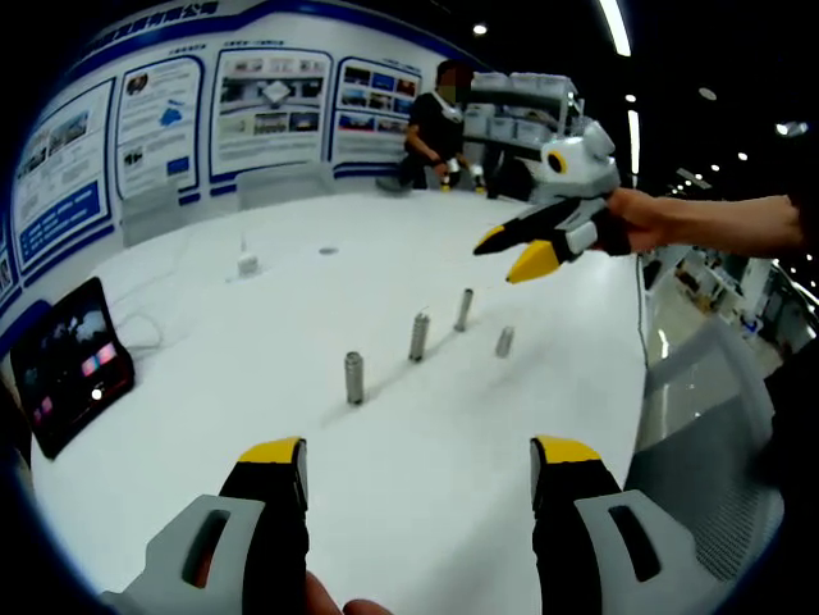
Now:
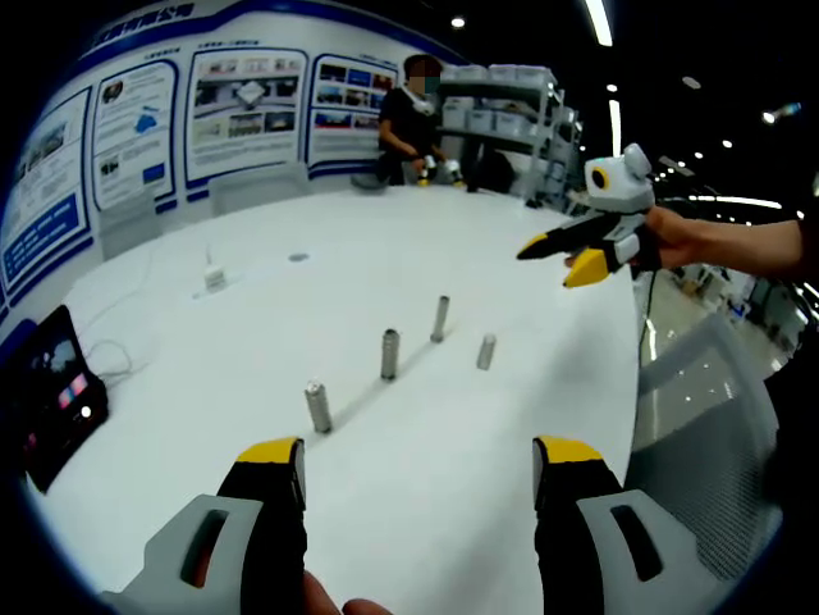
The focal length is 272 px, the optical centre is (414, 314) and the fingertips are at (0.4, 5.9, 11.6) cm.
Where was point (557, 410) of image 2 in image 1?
[568, 399]
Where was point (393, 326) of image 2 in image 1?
[424, 310]
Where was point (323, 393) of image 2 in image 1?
[360, 364]
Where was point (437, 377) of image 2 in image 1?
[459, 363]
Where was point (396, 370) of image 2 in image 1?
[423, 353]
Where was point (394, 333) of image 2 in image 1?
[424, 317]
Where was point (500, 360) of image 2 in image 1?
[517, 351]
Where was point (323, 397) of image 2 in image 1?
[360, 368]
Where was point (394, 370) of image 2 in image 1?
[422, 352]
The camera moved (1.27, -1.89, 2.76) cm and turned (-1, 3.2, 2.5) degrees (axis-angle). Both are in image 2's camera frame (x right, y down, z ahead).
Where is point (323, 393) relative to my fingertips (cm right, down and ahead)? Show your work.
In image 1: (360, 364)
Lens distortion: too large to triangulate
Depth ≈ 18.2 cm
Right of the camera ≈ -6.6 cm
Down from the camera ≈ 5.7 cm
Offset = (right, down, depth) − fingertips = (-6.6, 5.7, 18.2) − (0.4, 5.9, 11.6) = (-7.0, -0.2, 6.6) cm
Is that point where the fingertips would close? no
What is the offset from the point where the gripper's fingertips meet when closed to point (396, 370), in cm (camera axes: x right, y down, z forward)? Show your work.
In image 1: (423, 353)
Lens distortion: small
Corrected for the turn = (423, 353) rotated by (1, -3.2, -2.5) degrees = (409, 348)
Disparity in y = 348 − 370 = -22 px
Pixels from centre = 348 − 314 = 34 px
Depth = (focal length × move down − pixels from centre × move ahead) ÷ disparity = (272 × (-1.89) − 34 × 2.76) ÷ (-22) = (-514.08 − 93.84) ÷ (-22) = -607.92 ÷ (-22) = 27.6 cm
Right of the camera = (x − centre x) × depth ÷ focal length = (396 − 414) × 27.6 ÷ 272 = -1.8 cm
Down from the camera = (y − centre y) × depth ÷ focal length = (370 − 314) × 27.6 ÷ 272 = 5.7 cm
Offset = (right, down, depth) − fingertips = (-1.8, 5.7, 27.6) − (0.4, 5.9, 11.6) = (-2.2, -0.2, 16.0) cm
Is that point where the fingertips would close? no
